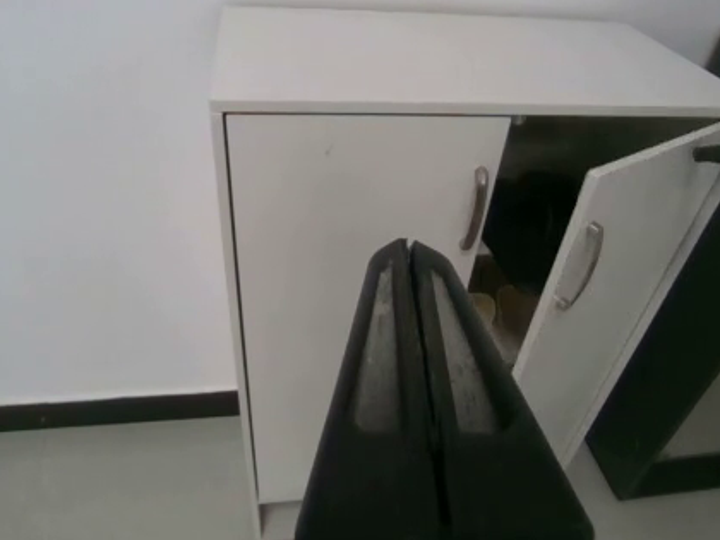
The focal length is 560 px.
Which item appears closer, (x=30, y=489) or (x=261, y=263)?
(x=261, y=263)

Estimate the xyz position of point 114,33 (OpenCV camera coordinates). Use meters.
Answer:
(-0.232, -0.223, 0.534)

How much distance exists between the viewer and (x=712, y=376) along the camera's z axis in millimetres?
647

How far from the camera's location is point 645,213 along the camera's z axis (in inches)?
17.05

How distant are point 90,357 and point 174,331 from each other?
12.6cm

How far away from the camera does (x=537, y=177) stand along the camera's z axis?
62.6 centimetres

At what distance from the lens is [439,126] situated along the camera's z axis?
1.283 ft

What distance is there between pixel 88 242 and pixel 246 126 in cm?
40.0

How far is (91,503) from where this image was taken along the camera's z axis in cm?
77.8

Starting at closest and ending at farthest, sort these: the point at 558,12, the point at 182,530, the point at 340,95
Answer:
the point at 340,95, the point at 558,12, the point at 182,530

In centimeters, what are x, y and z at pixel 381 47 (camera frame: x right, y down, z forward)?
(1.7, -18.0, 45.8)

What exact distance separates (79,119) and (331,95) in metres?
0.342

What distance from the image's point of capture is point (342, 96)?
369 mm

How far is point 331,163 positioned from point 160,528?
623 mm

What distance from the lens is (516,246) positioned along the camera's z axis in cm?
53.2

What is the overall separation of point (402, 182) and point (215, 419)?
613 millimetres

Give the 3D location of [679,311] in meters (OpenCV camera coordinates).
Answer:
(0.396, 0.051, 0.693)

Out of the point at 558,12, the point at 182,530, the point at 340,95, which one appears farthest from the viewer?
the point at 182,530

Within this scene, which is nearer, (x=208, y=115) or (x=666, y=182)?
(x=666, y=182)

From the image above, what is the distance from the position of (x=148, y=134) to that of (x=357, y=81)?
0.301 meters

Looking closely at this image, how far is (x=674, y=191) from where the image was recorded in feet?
1.443

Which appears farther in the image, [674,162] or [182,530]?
[182,530]

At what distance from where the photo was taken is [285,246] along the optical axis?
1.401 feet
